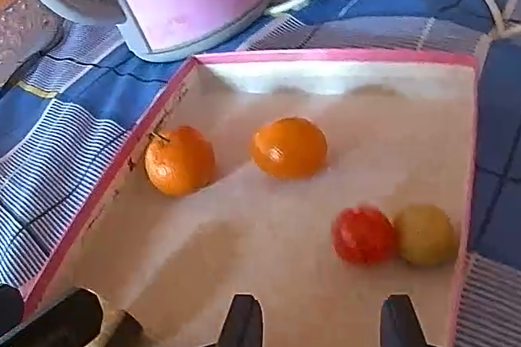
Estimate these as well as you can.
Q1. Swinging the camera to the left, is the red tomato near (365, 233) lost from view later or earlier than the middle of the current shot? Return JSON.
A1. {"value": "earlier"}

Q2. If this photo were printed as a transparency, would the yellowish fruit near (425, 233) appear on the left or right when viewed face-down? Return JSON.
A2. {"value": "left"}

Q3. A hand reaching in from which edge of the photo is less likely to knock the yellowish fruit near (425, 233), right or left? Return JSON.
A3. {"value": "left"}

Q4. Which way does the red tomato near (365, 233) travel if it's shoved inward, toward the photo's middle, right or left? Return JSON.
A4. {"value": "left"}

